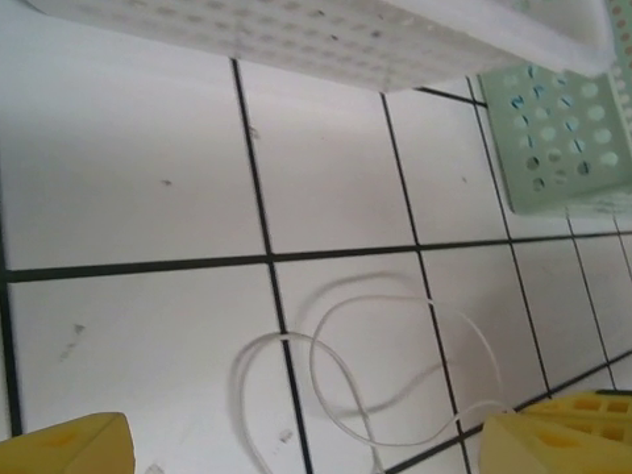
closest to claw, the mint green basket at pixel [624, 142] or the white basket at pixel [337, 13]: white basket
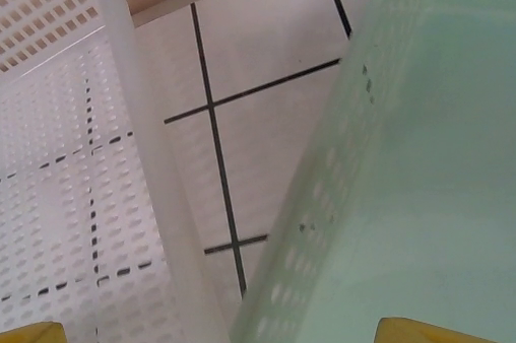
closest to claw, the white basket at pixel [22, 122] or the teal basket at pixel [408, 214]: teal basket
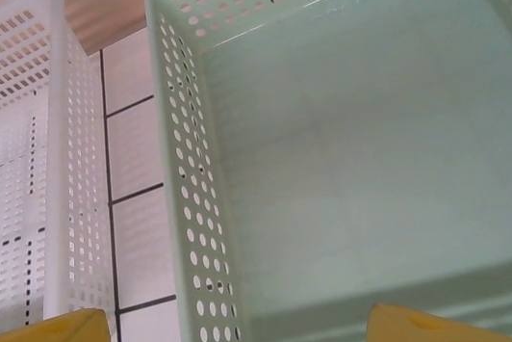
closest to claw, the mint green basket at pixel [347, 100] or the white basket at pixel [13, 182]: mint green basket
